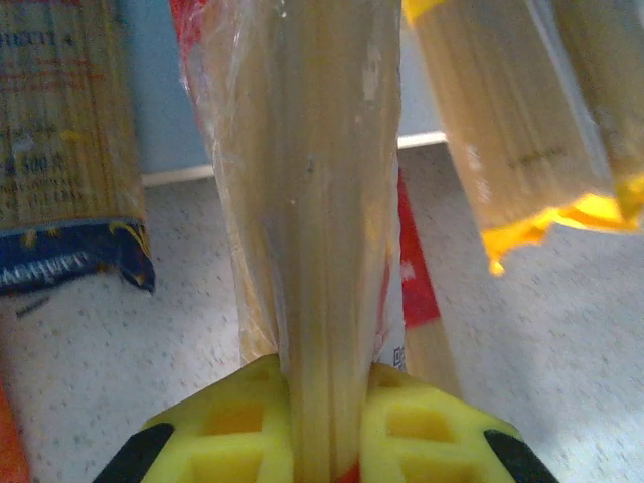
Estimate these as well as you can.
Q: Range to point (304, 122)? Roughly is fine. Don't use digits.
A: Seven centimetres
Q: I need the actual distance from point (57, 463) to point (79, 46), not the on-screen one. Roughly is fine. Don't use digits.
A: Twenty-two centimetres
Q: What's the distance from my viewpoint to point (116, 446)? Roughly is fine. Don't use digits.
A: Twenty-two centimetres
Q: how far away is point (22, 89) from the camera in this shot
Roughly is fine. Don't use digits.
A: Sixteen centimetres
Q: I need to know which of point (68, 156) and point (57, 463) is farther from the camera.
A: Point (57, 463)
Q: Which of these two is further from the camera: point (79, 46), point (307, 44)?
A: Point (79, 46)
